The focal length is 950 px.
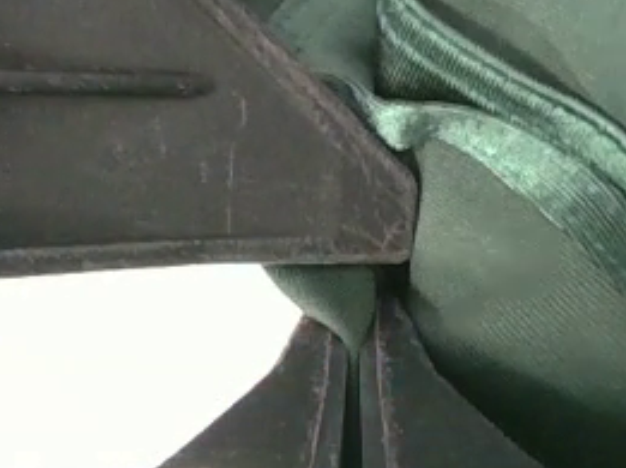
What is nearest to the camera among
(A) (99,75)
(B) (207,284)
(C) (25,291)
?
(A) (99,75)

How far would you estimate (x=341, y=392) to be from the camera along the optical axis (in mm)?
103

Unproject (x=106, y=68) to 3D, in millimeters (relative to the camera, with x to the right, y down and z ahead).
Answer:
(-25, -20, 116)

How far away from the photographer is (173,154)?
4.74 inches

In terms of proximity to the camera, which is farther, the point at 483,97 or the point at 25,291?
the point at 25,291

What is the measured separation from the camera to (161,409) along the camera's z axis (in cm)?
22.7

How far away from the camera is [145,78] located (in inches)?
4.58

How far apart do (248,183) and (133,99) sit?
1.8 cm

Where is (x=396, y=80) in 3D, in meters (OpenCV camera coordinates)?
(0.012, -0.023, 0.138)

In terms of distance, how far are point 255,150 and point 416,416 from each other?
44 millimetres

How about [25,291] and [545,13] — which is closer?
[545,13]

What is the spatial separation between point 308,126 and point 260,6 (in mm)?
25

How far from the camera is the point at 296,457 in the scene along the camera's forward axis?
0.08 meters

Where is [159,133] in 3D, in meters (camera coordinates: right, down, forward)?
(-0.019, -0.013, 0.120)

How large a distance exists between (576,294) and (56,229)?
0.07 m

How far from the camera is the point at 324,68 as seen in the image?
139 millimetres

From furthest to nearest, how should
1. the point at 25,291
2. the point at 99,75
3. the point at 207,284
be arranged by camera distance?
the point at 25,291, the point at 207,284, the point at 99,75

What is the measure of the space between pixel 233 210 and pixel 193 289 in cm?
9.2

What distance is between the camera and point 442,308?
13.1 centimetres

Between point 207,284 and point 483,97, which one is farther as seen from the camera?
point 207,284

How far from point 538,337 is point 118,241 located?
55 mm

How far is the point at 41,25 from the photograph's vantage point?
0.11 m

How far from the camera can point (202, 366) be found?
21.0 cm
